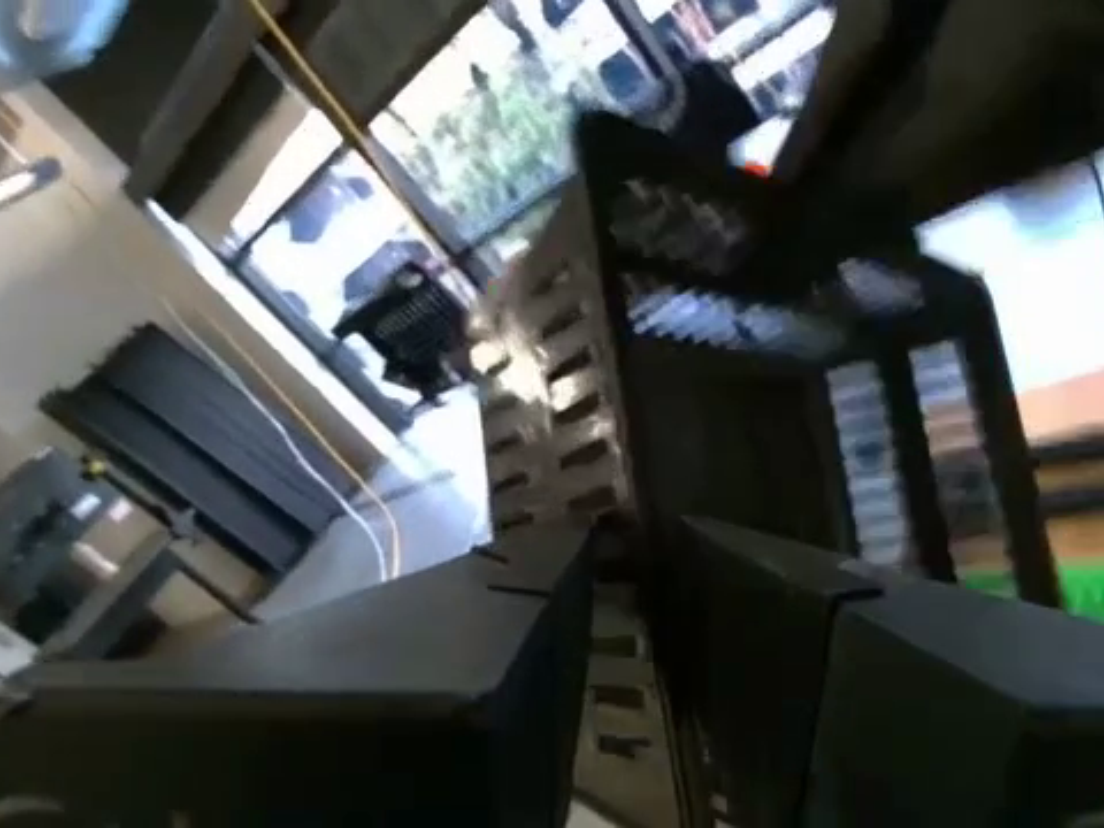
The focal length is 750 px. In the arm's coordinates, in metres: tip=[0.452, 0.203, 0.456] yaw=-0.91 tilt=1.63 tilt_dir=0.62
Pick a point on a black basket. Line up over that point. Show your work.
Black basket: at (631, 415)
Going straight down, the gripper lands at: (635, 549)
Gap right in the picture ≈ 0.011 m
Gap up in the picture ≈ 0.009 m
Picture right, in the arm's axes = (cos(yaw), sin(yaw)) = (cos(-0.91), sin(-0.91)) = (0.614, -0.790)
Picture up, in the arm's axes = (-sin(yaw), cos(yaw)) = (0.790, 0.614)
Move = gap right * picture right + gap up * picture up = 0.011 * (0.614, -0.790) + 0.009 * (0.790, 0.614) = (0.014, -0.003) m
Goal = tip + move = (0.452, 0.203) + (0.014, -0.003) = (0.466, 0.200) m
Length of the move = sqrt(0.014^2 + (-0.003)^2) = 0.014 m
Lined up already (within 0.02 m)? 0.014 < 0.02, so yes
